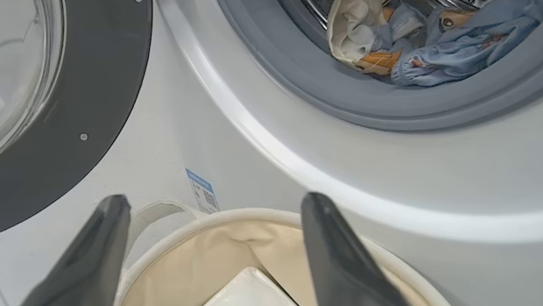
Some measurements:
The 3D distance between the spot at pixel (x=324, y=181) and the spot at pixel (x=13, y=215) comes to 0.325 meters.
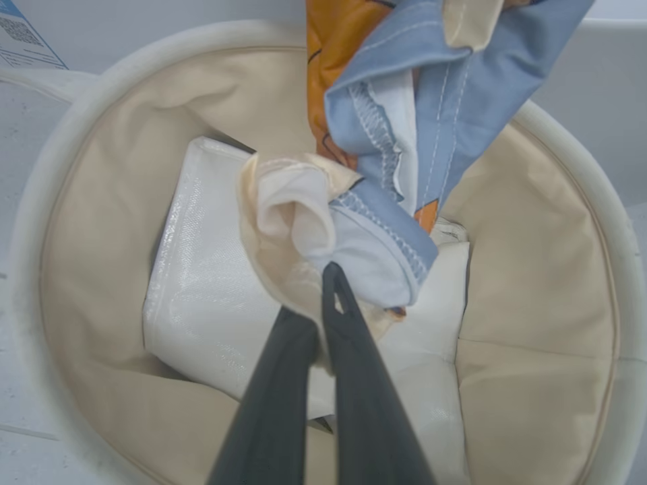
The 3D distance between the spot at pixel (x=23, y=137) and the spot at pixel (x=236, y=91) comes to 0.308 meters.
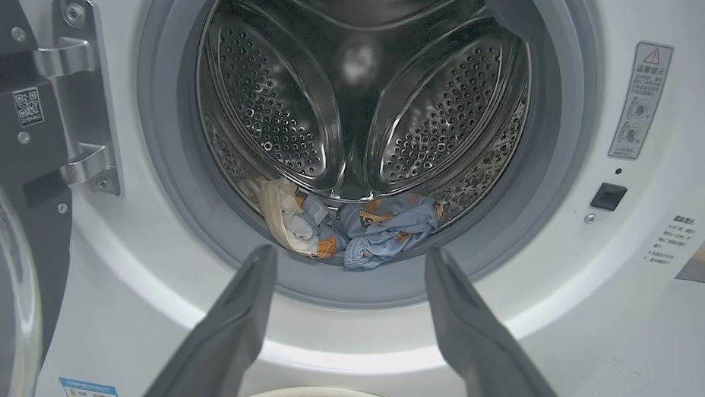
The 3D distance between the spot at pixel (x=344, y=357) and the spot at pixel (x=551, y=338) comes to 0.218 meters.
